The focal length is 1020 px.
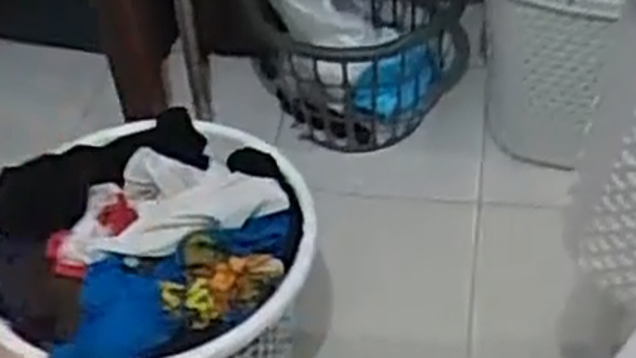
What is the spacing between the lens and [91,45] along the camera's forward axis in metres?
2.075

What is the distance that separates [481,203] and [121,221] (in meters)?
0.722

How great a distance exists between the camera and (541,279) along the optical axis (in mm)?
1636

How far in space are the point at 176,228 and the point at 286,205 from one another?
147mm

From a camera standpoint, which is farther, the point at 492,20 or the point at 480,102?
the point at 480,102

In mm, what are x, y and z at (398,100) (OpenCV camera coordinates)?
(145, -141, 1835)

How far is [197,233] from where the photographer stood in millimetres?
1264

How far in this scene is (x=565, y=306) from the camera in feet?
5.251

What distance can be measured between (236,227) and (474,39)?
87.0 cm

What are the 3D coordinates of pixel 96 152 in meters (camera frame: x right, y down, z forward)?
(-0.302, -0.035, 1.409)

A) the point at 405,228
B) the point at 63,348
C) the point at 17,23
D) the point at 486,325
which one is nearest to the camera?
the point at 63,348

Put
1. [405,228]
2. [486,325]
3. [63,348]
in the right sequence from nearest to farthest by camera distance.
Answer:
1. [63,348]
2. [486,325]
3. [405,228]

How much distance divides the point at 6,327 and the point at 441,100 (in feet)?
3.296

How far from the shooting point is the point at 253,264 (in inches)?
49.71

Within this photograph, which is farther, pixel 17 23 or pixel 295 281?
pixel 17 23

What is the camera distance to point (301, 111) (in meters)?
1.861

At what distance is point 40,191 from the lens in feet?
4.215

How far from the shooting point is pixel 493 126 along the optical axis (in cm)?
168.0

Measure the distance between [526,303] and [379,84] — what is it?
18.31 inches

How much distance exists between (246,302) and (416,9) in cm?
89.0

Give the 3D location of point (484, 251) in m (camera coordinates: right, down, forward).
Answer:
(0.281, 0.122, 1.704)

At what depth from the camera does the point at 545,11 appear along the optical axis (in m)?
1.601
